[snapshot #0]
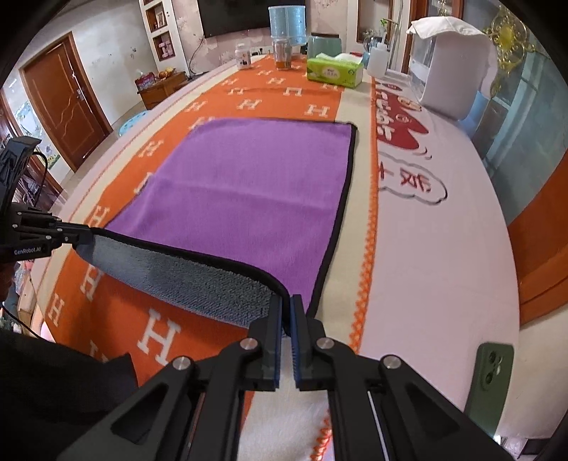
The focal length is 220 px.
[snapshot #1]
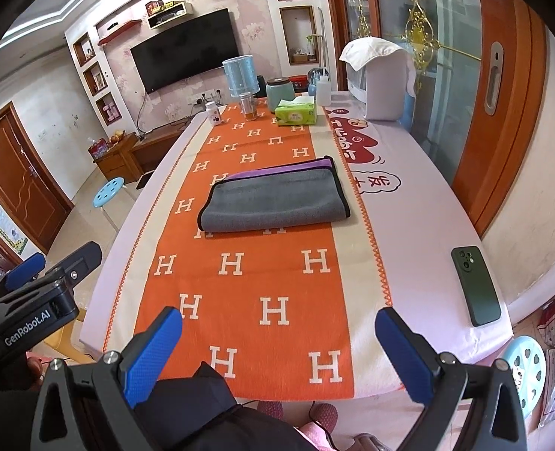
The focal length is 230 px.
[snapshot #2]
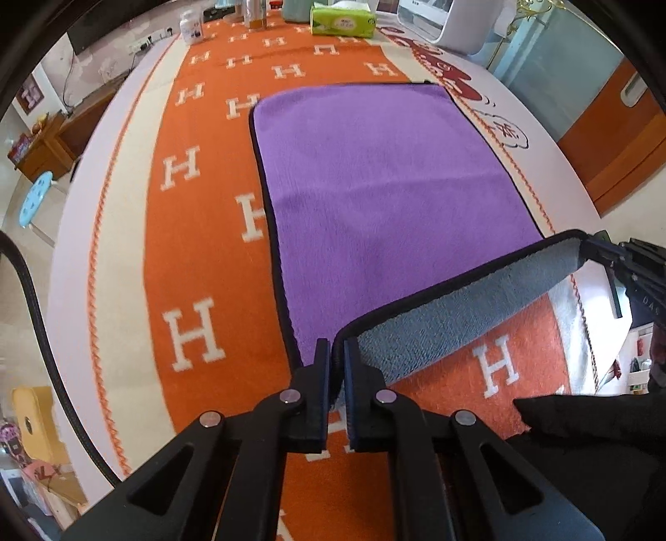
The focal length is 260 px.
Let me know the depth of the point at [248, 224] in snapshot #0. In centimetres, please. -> 22.8 cm
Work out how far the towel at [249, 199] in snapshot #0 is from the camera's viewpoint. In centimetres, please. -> 24.5 cm
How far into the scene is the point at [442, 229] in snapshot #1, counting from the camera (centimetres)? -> 37.5 cm
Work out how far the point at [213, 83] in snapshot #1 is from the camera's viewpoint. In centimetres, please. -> 202.8 cm
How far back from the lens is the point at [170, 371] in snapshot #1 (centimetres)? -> 28.0 cm
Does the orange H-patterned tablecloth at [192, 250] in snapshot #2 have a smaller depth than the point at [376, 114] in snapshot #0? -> yes
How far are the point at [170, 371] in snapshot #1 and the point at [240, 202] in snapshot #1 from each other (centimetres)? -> 36.3 cm
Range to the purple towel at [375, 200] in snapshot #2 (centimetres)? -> 20.9 cm
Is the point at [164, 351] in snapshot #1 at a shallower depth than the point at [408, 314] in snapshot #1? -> yes
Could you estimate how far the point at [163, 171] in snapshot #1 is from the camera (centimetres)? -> 69.8 cm
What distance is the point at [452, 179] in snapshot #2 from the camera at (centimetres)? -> 22.8 cm
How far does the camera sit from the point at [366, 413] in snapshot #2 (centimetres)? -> 6.7 cm
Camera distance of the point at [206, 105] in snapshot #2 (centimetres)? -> 24.9 cm
